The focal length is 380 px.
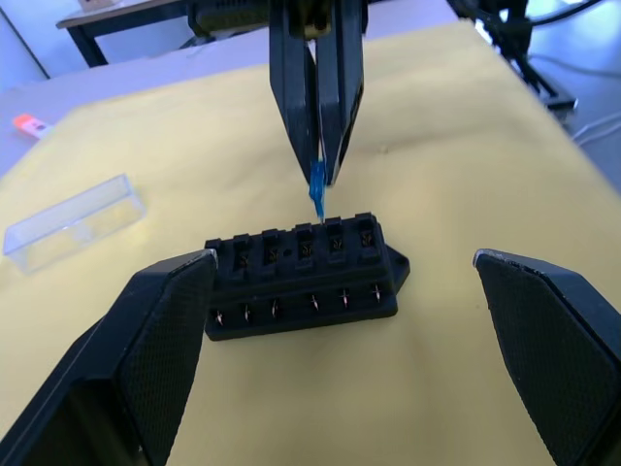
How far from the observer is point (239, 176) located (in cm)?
27.8

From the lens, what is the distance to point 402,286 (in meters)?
0.18

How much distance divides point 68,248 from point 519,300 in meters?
0.27

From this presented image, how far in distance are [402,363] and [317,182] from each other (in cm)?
8.1

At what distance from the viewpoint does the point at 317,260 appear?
0.546 feet

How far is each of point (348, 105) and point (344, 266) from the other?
0.212 feet

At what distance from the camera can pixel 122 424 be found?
0.06m

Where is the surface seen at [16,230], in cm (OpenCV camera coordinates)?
(-20.2, -0.1, 26.0)

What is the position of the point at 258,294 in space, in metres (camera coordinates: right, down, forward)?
(-0.022, 0.027, 0.167)

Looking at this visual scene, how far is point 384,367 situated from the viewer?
0.15m

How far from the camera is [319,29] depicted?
14.2 centimetres

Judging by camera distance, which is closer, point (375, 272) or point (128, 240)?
point (375, 272)

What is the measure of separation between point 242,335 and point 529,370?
0.13m

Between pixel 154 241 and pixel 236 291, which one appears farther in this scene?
pixel 154 241

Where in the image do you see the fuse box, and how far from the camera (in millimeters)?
(303, 274), 163 millimeters

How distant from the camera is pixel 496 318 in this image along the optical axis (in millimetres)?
93

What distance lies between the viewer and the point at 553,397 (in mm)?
70

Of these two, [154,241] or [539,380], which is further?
[154,241]
